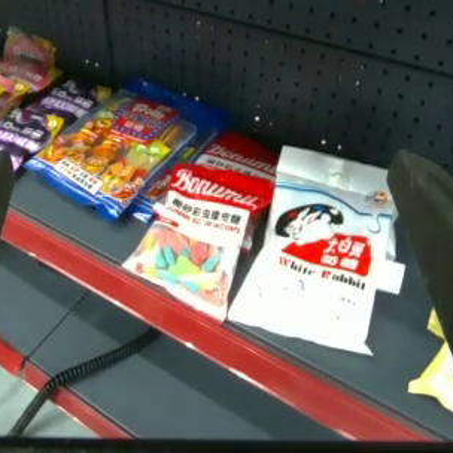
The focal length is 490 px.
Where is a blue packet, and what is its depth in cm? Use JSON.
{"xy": [97, 163], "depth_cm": 63.6}
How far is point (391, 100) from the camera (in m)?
0.58
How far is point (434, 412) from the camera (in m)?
0.44
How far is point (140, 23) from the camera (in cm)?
70.6
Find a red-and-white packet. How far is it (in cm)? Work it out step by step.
Location: (216, 200)
Edges: (155, 208), (240, 248)
Span in the image = √((240 - 155)² + (248 - 208)²) = 94 px
Physical span ≈ 11.2 cm
Distance = focal length · physical span / span in the image = 490 · 11.2 / 94 = 58.4 cm
